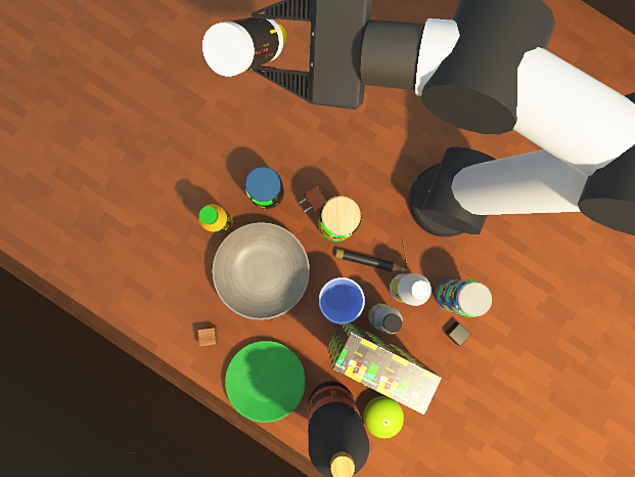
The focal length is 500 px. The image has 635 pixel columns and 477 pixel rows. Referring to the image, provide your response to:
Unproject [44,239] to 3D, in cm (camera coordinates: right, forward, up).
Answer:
(-51.9, 96.2, -0.1)

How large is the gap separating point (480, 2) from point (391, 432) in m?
0.694

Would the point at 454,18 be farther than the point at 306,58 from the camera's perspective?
No

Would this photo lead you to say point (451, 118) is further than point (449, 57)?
Yes

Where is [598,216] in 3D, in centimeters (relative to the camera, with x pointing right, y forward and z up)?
(29.7, 53.0, 2.3)

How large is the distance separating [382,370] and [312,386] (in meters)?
0.253

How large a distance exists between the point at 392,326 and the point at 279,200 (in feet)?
1.022

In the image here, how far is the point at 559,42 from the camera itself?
1.009 m

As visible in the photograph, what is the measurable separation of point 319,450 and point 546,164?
1.558 ft

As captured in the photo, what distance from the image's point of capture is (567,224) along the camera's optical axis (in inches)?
38.73

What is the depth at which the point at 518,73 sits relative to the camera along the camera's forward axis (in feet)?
1.653

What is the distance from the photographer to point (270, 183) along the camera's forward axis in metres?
0.881

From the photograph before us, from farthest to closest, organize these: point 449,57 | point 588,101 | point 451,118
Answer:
point 451,118 > point 449,57 > point 588,101

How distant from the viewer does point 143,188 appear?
3.190ft

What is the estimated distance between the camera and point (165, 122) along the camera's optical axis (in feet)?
3.222

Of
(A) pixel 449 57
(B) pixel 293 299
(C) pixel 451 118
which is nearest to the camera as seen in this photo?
(A) pixel 449 57

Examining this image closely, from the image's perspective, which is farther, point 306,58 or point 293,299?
point 306,58

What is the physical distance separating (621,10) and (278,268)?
837mm

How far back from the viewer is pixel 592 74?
3.301ft

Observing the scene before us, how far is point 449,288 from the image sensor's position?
2.909ft

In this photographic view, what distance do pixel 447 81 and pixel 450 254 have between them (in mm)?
518

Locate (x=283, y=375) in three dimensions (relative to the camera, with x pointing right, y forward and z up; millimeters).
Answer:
(-63, 949, -257)

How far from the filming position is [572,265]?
3.209ft
